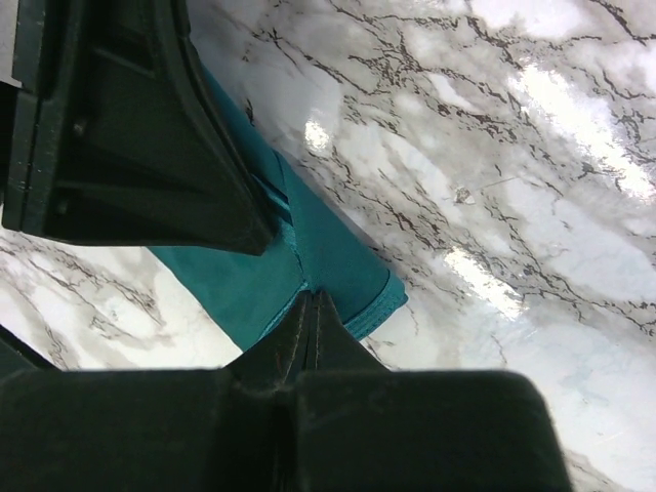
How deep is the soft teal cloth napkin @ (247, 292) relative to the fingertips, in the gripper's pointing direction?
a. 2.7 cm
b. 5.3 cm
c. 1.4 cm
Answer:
a.
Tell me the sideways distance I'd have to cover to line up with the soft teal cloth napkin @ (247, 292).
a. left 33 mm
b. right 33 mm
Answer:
a.
